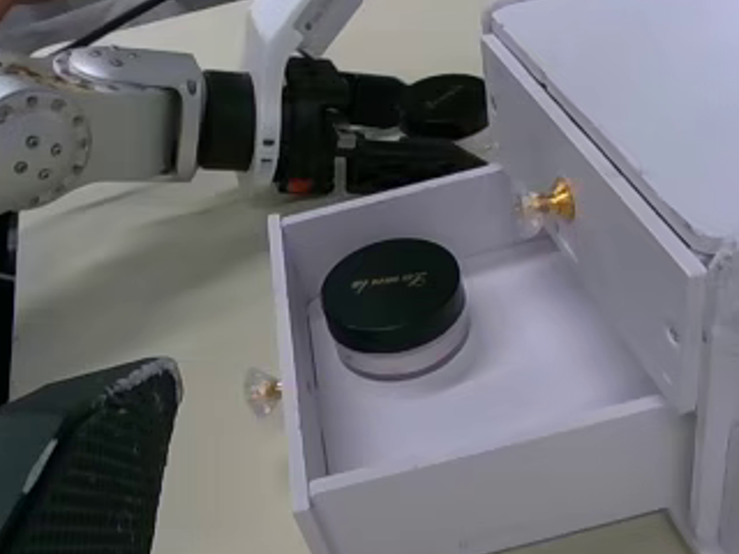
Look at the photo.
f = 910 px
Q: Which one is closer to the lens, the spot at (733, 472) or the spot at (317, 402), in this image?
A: spot at (733, 472)
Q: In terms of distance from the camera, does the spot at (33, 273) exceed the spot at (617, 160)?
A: Yes.
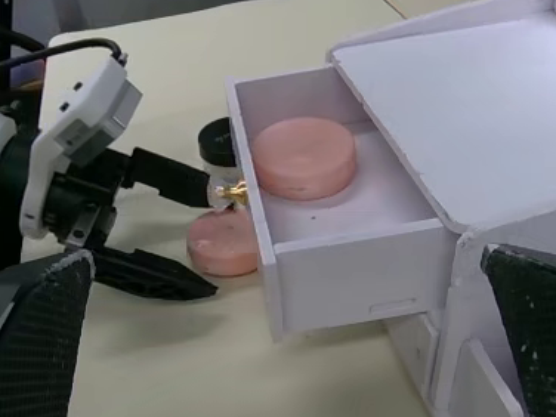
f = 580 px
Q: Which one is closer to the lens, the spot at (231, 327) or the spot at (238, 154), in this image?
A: spot at (238, 154)
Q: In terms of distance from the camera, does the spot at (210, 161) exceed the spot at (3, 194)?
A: Yes.
